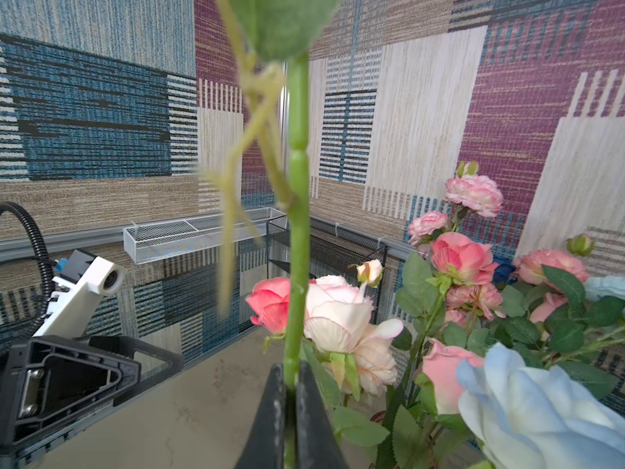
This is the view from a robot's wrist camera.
i need the depth for point <166, 79>
22.0 inches
Camera distance of point <202, 230>?
26.3 inches
Not the pixel distance, the real one: how far is point <569, 220> from point <202, 230>?
29.3 inches
Estimate the extra distance from the camera to point <417, 45> compared with point <569, 220>.
3.3 inches
Need depth of point <3, 450> from the camera.
6.1 inches
What's the depth to point <41, 369>?
6.8 inches
Estimate the distance from the camera to point <59, 236>.
18.2 inches
